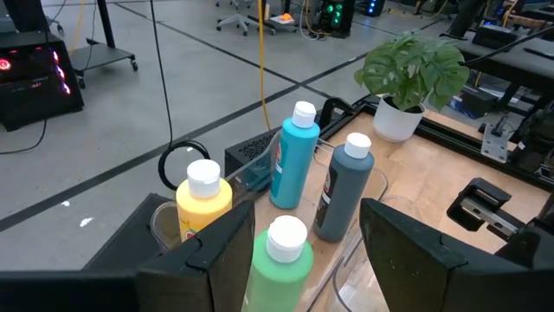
**is the green bottle at <283, 254> down or up from the yellow bottle at <204, 191> in the photo? one word answer**
down

**Does the white cap at <287, 232> measure wider than 1 cm? (Y/N)**
Y

